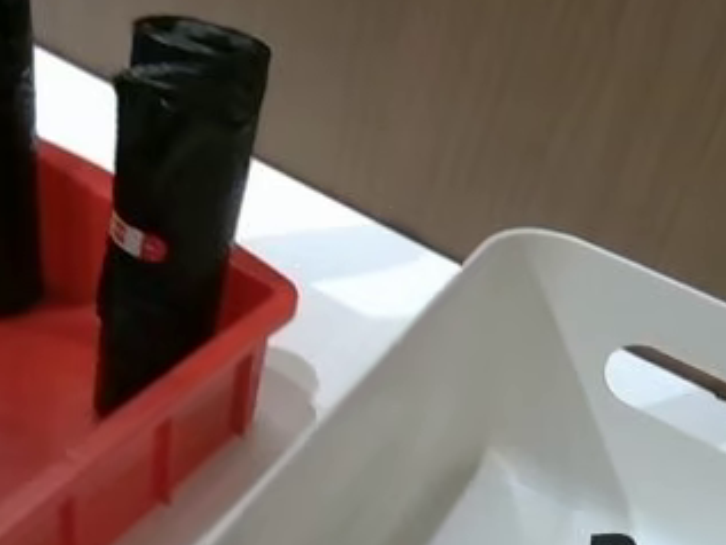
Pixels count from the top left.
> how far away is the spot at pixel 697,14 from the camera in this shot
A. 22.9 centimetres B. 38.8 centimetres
B
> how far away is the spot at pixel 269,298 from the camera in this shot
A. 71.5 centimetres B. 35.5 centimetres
B
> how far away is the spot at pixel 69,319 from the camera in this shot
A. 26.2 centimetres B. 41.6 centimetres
B
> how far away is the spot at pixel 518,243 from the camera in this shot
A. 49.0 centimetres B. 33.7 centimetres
B
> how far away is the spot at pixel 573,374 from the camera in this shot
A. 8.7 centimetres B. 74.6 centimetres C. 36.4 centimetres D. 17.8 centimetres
C
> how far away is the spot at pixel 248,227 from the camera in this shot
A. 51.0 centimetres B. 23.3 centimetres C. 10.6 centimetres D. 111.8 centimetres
A
